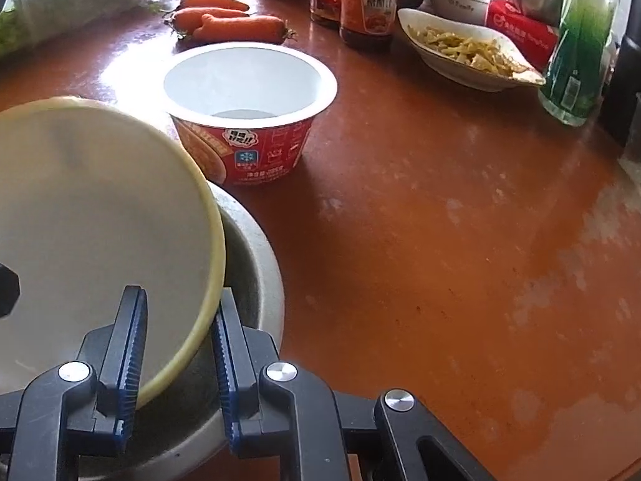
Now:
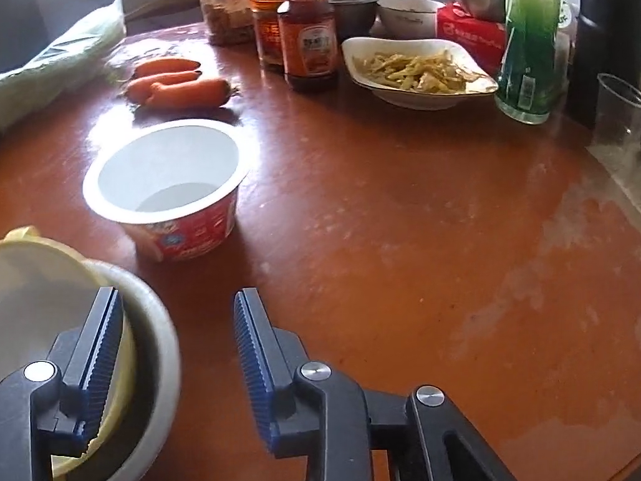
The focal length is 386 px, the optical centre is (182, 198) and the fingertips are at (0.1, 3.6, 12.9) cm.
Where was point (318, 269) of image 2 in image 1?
[388, 213]
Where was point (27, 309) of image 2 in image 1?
[59, 218]
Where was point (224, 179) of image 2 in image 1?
[303, 104]
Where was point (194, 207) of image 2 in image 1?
[277, 121]
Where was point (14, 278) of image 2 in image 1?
[53, 162]
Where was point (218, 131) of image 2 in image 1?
[294, 57]
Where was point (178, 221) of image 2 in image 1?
[260, 132]
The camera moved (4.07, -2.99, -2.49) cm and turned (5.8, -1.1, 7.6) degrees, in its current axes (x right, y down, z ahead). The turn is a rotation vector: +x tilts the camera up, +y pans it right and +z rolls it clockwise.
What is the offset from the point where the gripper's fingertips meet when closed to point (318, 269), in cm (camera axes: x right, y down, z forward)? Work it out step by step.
Match in image 1: (388, 213)
Lens distortion: too large to triangulate
Depth ≈ 21.8 cm
Right of the camera ≈ 8.1 cm
Down from the camera ≈ 4.2 cm
Offset = (right, down, depth) - fingertips = (8.1, 4.2, 21.8) - (0.1, 3.6, 12.9) = (8.0, 0.6, 8.9) cm
If I closed now, would that point be between the fingertips? no
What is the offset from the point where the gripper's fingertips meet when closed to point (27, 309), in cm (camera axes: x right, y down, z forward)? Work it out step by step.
Match in image 1: (59, 218)
Lens distortion: too large to triangulate
Depth ≈ 18.0 cm
Right of the camera ≈ -8.0 cm
Down from the camera ≈ 5.7 cm
Offset = (right, down, depth) - fingertips = (-8.0, 5.7, 18.0) - (0.1, 3.6, 12.9) = (-8.1, 2.1, 5.1) cm
If I closed now, would that point be between the fingertips? no
